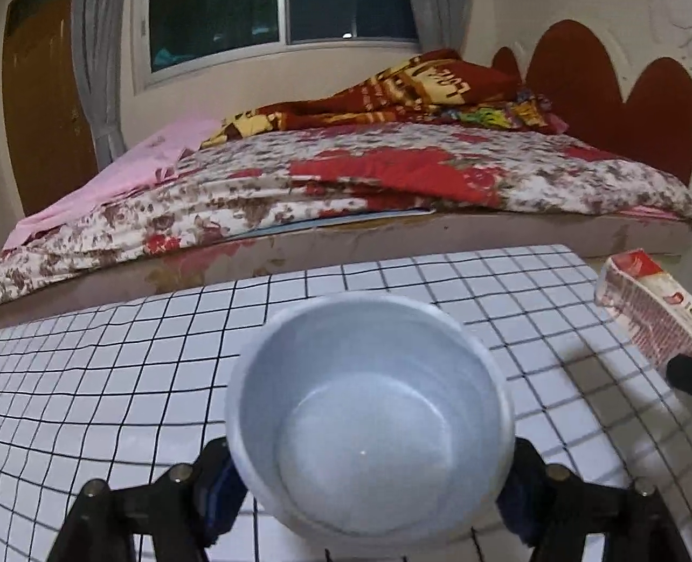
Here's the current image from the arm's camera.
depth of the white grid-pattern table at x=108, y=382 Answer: 27.1 centimetres
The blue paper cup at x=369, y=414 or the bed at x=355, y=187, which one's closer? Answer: the blue paper cup
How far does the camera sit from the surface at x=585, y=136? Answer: 96.1 centimetres
